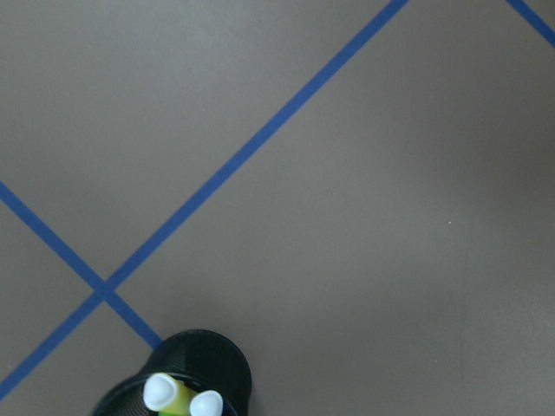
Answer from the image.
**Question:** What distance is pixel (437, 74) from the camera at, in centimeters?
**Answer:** 31.2

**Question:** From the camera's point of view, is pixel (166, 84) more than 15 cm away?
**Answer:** Yes.

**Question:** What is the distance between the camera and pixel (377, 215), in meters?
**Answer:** 0.307

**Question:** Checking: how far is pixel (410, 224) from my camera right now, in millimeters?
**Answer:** 307

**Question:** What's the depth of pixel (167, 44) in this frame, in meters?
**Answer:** 0.304

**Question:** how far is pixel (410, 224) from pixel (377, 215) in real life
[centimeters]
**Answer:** 2.7

